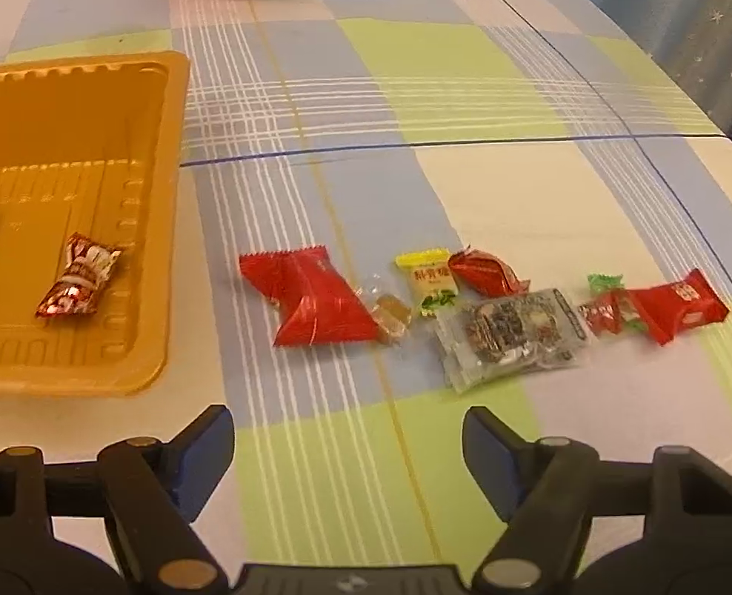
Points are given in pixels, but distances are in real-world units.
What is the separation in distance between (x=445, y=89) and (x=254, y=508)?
34.7 centimetres

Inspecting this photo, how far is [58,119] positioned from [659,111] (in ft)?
1.743

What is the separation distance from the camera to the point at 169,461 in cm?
10.0

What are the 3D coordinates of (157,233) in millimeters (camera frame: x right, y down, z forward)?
(-86, -27, 217)

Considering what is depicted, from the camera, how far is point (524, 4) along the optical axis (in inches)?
22.26

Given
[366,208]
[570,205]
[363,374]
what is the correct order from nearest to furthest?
1. [363,374]
2. [366,208]
3. [570,205]

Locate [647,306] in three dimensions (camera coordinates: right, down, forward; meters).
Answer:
(0.175, 0.006, 0.312)

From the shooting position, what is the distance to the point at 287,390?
0.259 meters

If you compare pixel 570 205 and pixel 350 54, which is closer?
pixel 570 205

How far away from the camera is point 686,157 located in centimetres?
44.5

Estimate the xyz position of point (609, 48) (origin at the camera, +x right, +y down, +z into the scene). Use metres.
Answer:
(0.281, -0.282, 0.542)

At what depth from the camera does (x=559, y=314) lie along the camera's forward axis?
28.7 cm

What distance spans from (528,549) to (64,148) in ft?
1.122

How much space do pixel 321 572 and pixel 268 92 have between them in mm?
375

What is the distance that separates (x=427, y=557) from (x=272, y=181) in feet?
0.763

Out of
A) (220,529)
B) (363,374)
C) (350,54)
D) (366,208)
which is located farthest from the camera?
(350,54)

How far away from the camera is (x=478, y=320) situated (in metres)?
0.276

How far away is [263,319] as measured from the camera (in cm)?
27.8

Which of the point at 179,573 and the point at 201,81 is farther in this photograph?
the point at 201,81

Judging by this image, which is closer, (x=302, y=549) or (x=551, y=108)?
(x=302, y=549)

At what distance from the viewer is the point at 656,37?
86.4 centimetres

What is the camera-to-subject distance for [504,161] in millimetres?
385

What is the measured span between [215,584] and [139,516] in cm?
2.0
